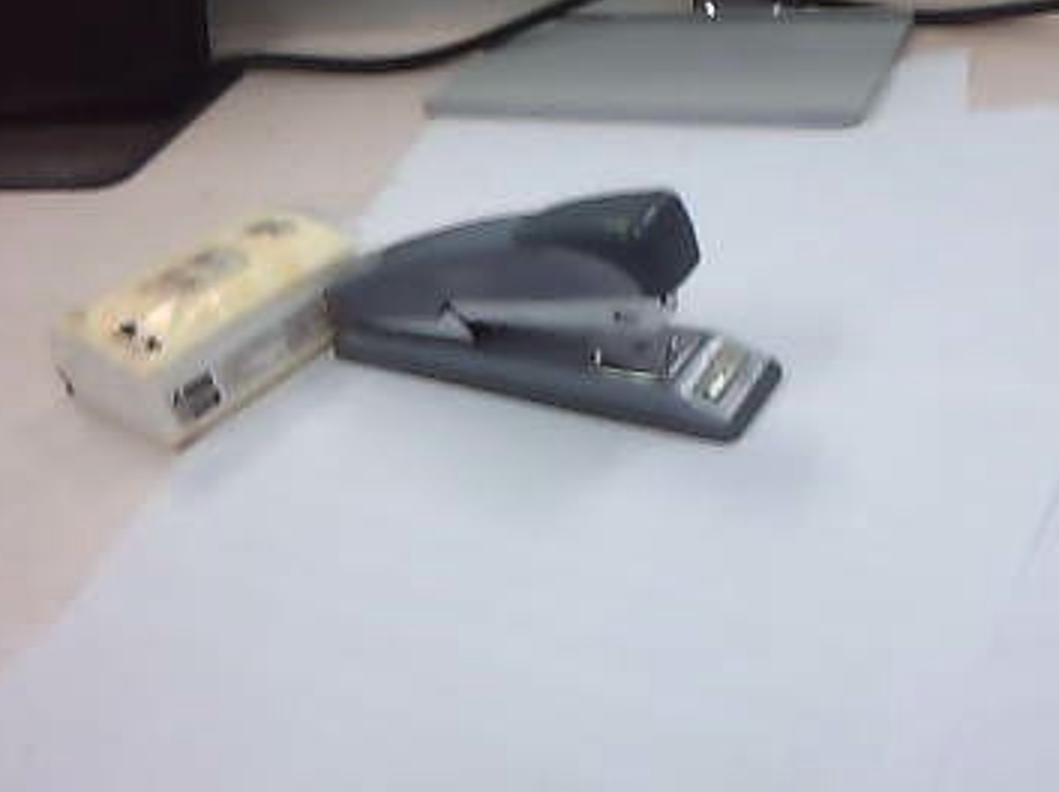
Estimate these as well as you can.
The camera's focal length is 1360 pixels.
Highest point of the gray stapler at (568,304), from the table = 5.6 centimeters
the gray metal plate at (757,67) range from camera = 53.1 centimeters
